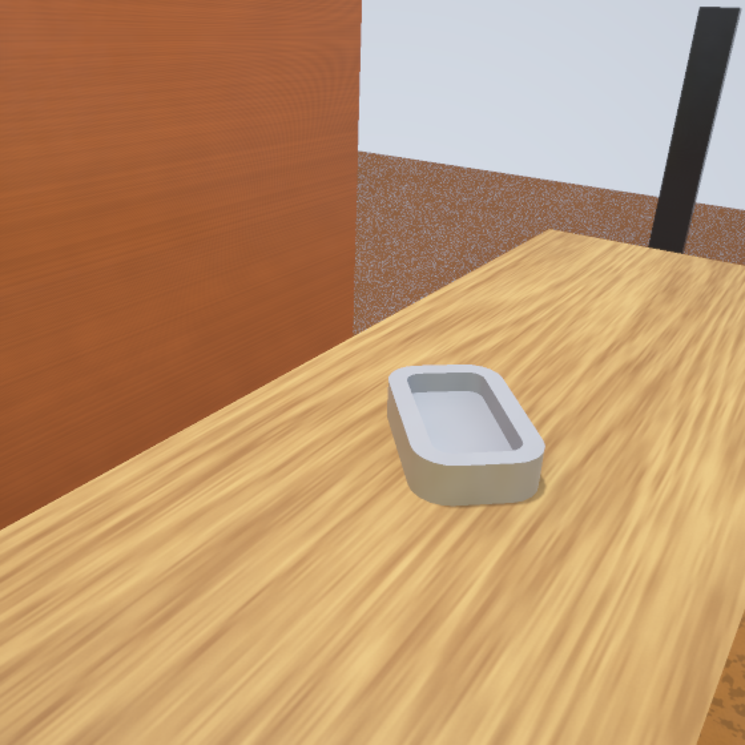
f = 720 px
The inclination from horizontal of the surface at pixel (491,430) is 1 degree.
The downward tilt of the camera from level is 26 degrees.
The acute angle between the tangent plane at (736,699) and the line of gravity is 0 degrees.
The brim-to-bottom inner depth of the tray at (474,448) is 1.0 cm.
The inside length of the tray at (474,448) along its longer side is 6.6 cm.
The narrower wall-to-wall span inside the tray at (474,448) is 3.5 cm.
